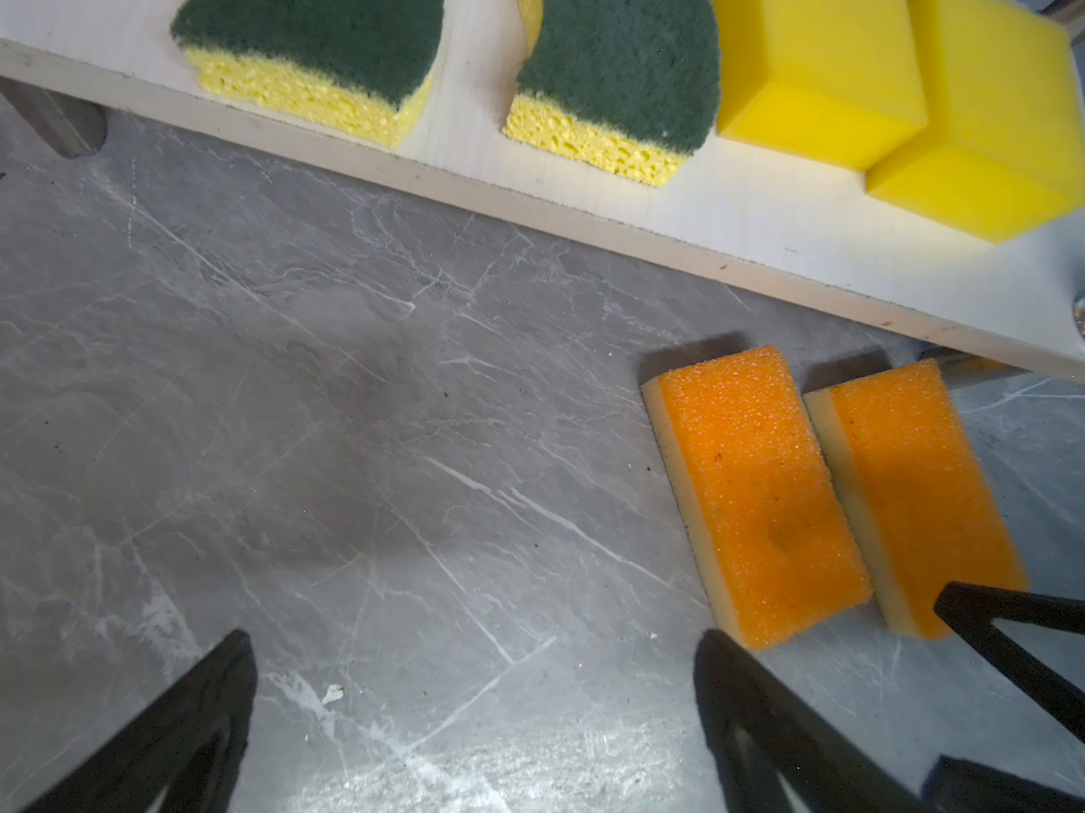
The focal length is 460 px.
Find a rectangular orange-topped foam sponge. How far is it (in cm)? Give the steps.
Pixel: (776, 551)
Edge pixels: (685, 522), (826, 468)
Span in the image = √((826 - 685)² + (522 - 468)²) = 151 px
True span ≈ 7.2 cm
Depth = focal length × true span / span in the image = 460 × 7.2 / 151 = 21.9 cm
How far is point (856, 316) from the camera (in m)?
0.20
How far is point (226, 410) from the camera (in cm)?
18.8
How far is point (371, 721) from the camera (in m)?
0.17
